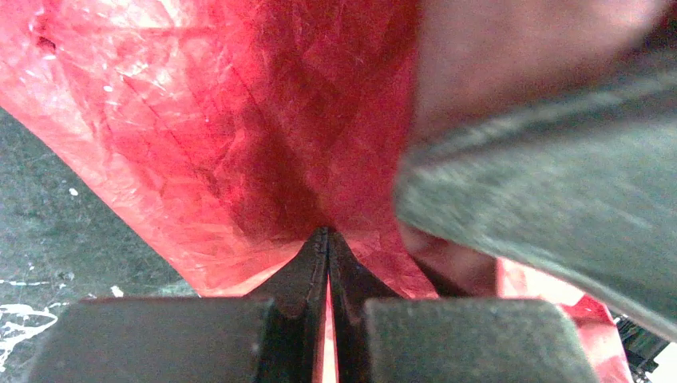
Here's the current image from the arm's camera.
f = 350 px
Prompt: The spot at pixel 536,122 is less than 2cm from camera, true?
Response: no

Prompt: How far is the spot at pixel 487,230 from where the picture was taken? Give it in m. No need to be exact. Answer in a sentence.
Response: Along the camera's viewing axis, the spot at pixel 487,230 is 0.05m out.

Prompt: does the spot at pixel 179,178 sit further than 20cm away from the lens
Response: no

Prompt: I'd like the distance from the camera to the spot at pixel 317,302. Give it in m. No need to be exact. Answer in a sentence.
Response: Measured from the camera, the spot at pixel 317,302 is 0.09m away.

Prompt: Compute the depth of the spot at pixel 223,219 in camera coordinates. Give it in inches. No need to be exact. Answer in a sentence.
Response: From where the picture was taken, the spot at pixel 223,219 is about 5in away.

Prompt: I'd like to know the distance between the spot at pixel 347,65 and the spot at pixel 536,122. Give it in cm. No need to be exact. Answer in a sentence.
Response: The straight-line distance between the spot at pixel 347,65 and the spot at pixel 536,122 is 8cm.

